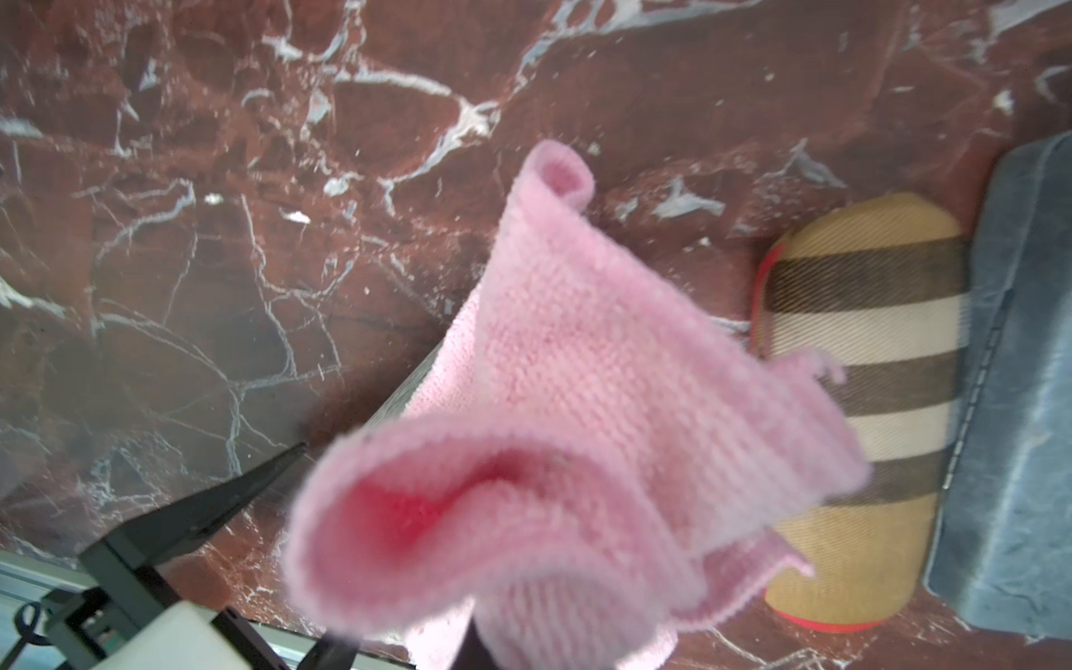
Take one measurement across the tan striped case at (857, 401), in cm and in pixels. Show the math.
Actual size ≈ 15.7 cm
Endpoints: (851, 630), (863, 203)
Apparent size = √((863 − 851)² + (630 − 203)²) = 427 px
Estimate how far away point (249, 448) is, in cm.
24.8
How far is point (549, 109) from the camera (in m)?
0.152
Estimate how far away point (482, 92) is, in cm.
15.5
